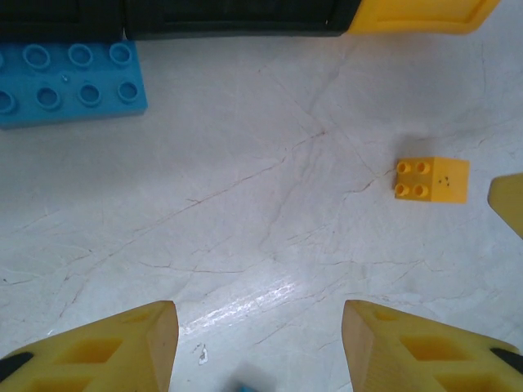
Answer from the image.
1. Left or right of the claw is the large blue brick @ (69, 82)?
left
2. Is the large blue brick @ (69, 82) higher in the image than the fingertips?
yes
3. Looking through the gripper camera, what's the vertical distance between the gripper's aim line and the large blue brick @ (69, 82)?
5.7 centimeters up
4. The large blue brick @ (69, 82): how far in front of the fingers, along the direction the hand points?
7.7 centimeters
